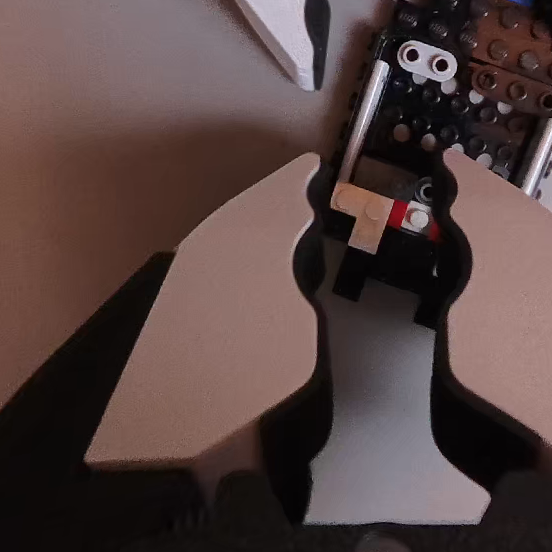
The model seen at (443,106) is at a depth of 131 millimeters.
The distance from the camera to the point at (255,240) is 100 millimeters.
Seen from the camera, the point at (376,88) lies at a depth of 130 millimeters.
